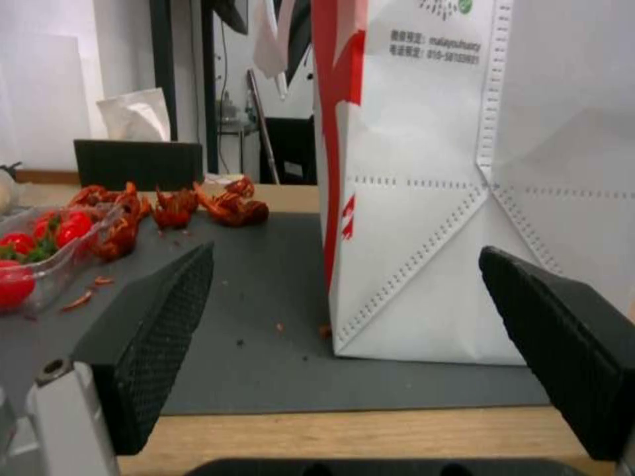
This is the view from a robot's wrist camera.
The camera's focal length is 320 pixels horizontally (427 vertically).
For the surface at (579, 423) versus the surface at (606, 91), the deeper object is the surface at (606, 91).
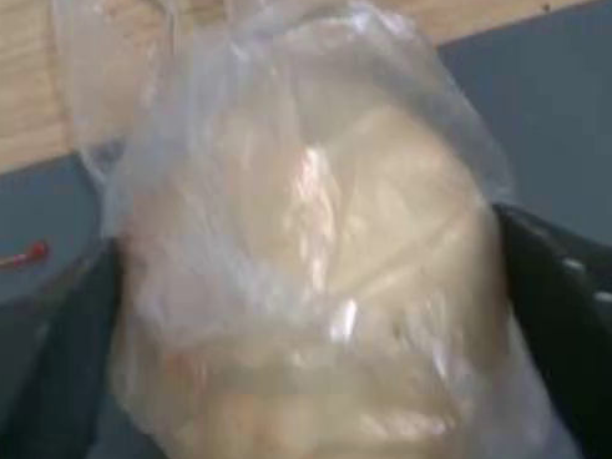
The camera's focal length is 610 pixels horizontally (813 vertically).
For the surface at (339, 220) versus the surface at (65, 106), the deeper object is the surface at (65, 106).
